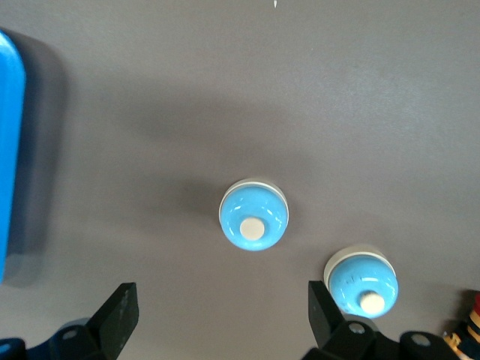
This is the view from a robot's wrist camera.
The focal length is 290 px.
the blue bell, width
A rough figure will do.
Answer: Approximately 6 cm
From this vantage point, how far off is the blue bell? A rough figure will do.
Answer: Approximately 23 cm
